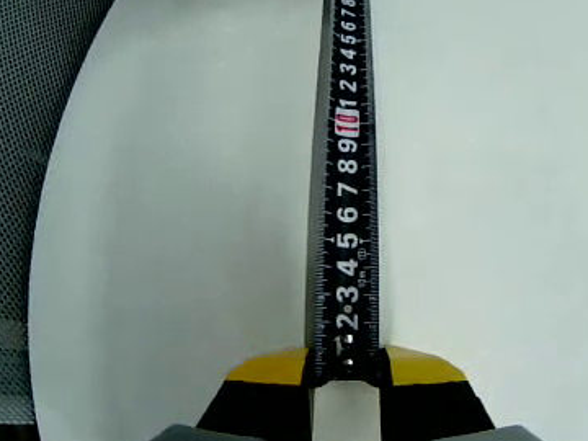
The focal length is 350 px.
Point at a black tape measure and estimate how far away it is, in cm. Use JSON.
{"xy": [345, 340], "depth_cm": 11.3}
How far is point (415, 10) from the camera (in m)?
0.18
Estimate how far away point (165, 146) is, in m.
0.15
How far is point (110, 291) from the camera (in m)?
0.13
